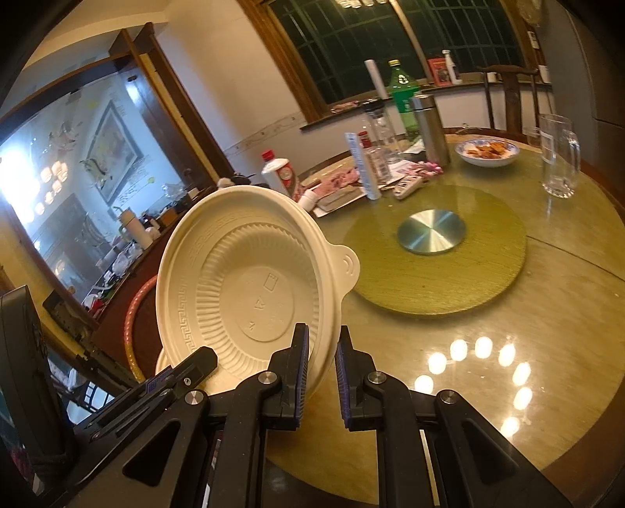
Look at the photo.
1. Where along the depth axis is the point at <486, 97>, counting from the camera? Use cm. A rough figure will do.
90cm
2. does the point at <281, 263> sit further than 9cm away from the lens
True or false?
true
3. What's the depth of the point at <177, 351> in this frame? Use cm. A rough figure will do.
15cm
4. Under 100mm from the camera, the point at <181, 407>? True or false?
true
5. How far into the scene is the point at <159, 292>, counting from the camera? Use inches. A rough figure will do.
6in
